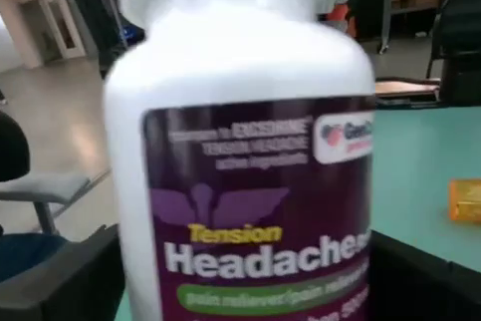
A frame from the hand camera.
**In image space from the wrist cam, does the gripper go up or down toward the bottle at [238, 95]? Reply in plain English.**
Pointing the TCP at the bottle at [238, 95] means moving it in the image up.

